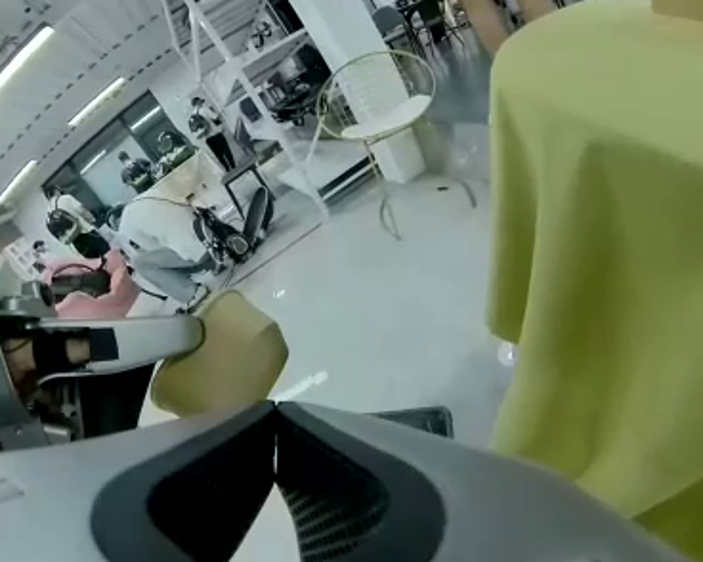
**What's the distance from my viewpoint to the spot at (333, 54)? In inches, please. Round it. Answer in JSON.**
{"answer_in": 50}

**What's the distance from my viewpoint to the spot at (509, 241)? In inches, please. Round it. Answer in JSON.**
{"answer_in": 11}

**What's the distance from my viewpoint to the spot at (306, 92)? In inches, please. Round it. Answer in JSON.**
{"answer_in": 59}

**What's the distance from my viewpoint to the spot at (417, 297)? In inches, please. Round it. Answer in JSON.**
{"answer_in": 41}

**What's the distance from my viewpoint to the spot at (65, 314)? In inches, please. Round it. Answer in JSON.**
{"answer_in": 49}

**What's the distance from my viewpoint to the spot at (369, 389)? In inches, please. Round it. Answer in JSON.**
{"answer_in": 34}

